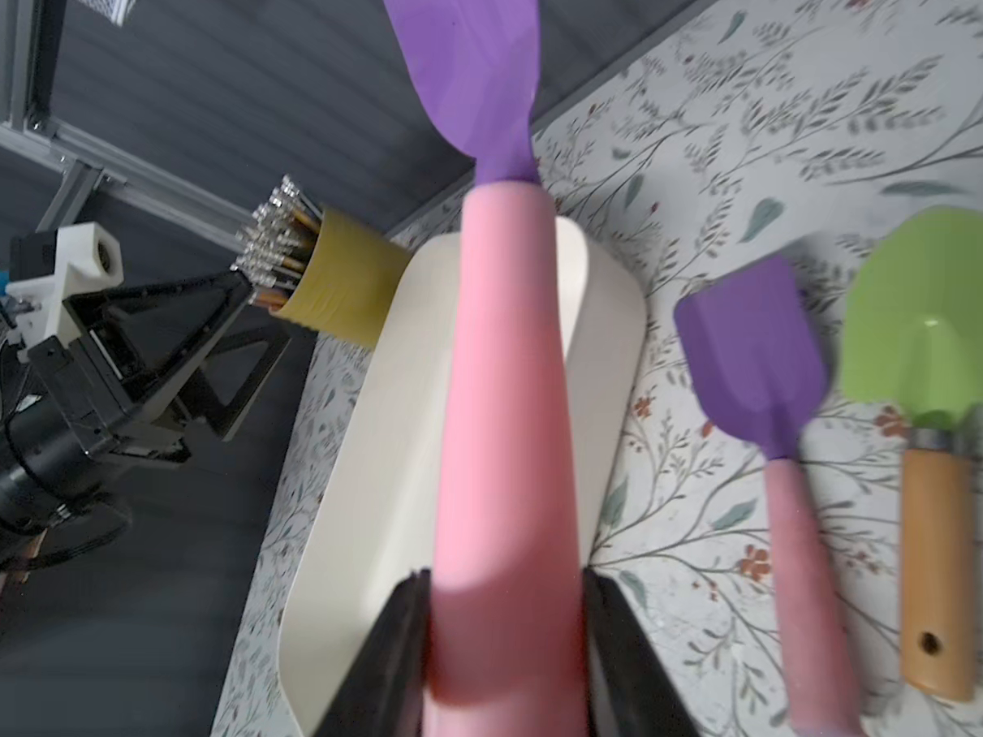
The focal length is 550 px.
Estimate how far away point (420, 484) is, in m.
0.51
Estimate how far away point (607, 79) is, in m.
0.55
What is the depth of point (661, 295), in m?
0.38
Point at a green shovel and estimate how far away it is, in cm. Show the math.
Location: (949, 343)
Edge pixels: (946, 208), (946, 697)
Apparent size = 697 − 208 = 489 px
Real size ≈ 19.1 cm
Depth = focal length × real size ÷ apparent size = 550 × 19.1 ÷ 489 = 21.5 cm
